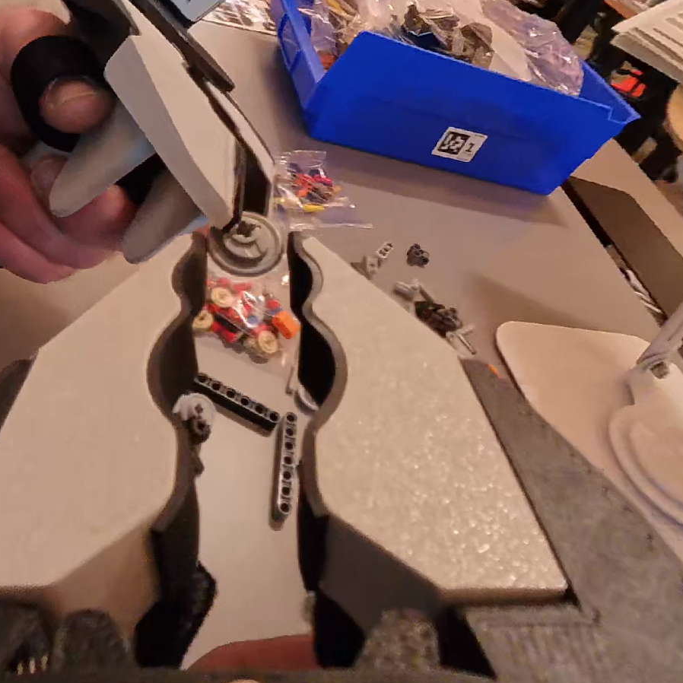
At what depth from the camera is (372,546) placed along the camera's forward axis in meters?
0.071

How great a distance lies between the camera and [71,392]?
0.083 metres

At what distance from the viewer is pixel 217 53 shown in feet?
1.812

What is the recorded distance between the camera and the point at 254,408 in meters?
0.302

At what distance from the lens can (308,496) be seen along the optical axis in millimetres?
75

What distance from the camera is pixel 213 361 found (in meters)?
0.319

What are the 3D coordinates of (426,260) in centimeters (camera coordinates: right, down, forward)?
(5.7, -6.3, 46.1)

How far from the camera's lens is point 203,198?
143 millimetres

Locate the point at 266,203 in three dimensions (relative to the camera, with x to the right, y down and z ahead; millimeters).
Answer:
(-21, -38, 159)

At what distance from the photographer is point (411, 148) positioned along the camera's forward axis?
21.63 inches

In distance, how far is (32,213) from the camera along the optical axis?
0.678 feet

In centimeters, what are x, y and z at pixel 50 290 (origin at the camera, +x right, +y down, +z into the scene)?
(-15.4, -2.8, 29.9)
